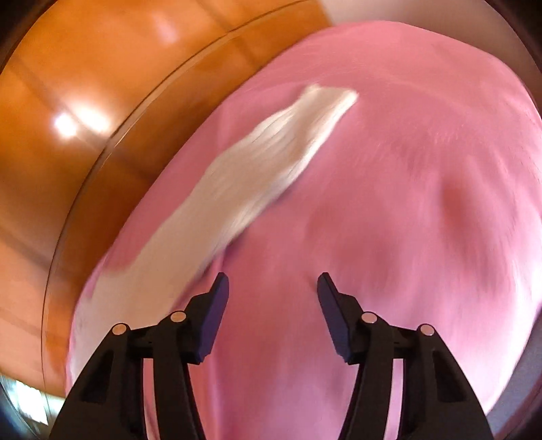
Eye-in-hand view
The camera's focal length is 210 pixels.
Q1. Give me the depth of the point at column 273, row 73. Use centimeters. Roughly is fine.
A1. Approx. 39 centimeters.

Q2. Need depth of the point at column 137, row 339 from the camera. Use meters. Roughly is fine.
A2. Approx. 0.07 meters.

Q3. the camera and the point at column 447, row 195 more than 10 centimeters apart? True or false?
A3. True.

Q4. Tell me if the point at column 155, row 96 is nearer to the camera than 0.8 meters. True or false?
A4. True.

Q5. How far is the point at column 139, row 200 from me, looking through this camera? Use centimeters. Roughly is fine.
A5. Approx. 43 centimeters.

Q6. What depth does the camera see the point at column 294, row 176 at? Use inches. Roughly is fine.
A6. Approx. 9 inches.

